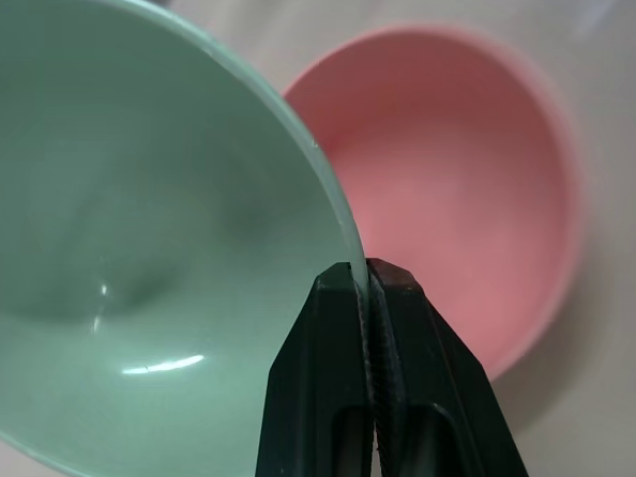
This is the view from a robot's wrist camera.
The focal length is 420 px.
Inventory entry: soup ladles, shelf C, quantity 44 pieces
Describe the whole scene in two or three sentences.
A dark two-jawed gripper is pinching the rim of a glossy pale green bowl. A pink bowl sits next to it on a light-coloured surface, slightly out of focus.
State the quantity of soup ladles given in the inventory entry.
The entry lists 44 pieces.
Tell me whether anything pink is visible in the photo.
Yes, something pink is visible.
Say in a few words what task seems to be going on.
Picking up or moving a bowl.
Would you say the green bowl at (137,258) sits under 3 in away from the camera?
Nope
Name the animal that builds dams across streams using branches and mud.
The beaver.
